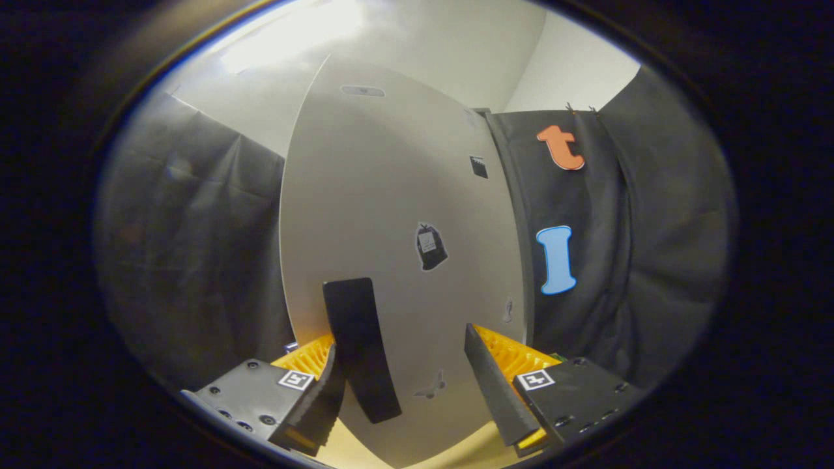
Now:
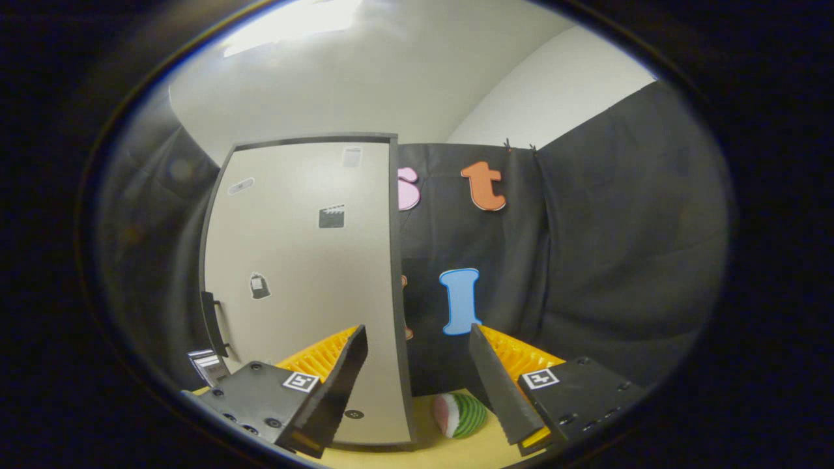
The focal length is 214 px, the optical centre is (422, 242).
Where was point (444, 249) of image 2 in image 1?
[536, 208]
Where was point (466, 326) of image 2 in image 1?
[562, 284]
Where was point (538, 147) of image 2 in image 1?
[597, 109]
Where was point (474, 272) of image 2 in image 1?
[567, 229]
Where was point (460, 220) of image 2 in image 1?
[546, 180]
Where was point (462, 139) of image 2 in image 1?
[522, 106]
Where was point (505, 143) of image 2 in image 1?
[568, 107]
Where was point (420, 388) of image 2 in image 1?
hidden
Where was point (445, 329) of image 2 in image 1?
[543, 289]
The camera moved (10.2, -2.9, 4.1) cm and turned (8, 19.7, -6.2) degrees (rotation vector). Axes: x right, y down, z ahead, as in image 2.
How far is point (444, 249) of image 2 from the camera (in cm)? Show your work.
Match in image 1: (536, 208)
Lens distortion: too large to triangulate
Estimated depth ≈ 83.7 cm
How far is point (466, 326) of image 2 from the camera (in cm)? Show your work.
Match in image 1: (562, 284)
Lens distortion: too large to triangulate
Estimated depth ≈ 79.0 cm
